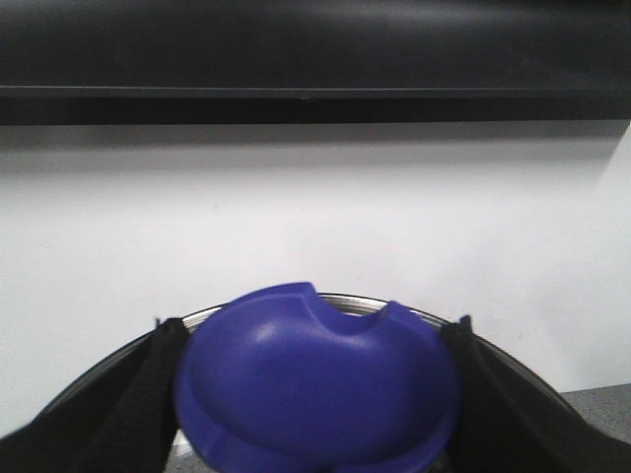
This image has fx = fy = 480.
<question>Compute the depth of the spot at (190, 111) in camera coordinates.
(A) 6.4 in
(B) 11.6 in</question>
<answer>B</answer>
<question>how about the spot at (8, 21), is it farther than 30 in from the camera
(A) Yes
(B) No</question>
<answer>B</answer>
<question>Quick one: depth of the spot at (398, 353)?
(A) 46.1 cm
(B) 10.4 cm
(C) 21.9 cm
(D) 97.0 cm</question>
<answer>B</answer>
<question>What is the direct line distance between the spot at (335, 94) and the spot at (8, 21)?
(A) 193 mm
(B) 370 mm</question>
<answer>A</answer>
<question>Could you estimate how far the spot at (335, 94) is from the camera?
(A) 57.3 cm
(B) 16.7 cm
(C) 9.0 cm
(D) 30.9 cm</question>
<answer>D</answer>
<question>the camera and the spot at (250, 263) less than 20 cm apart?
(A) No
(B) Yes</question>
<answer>A</answer>
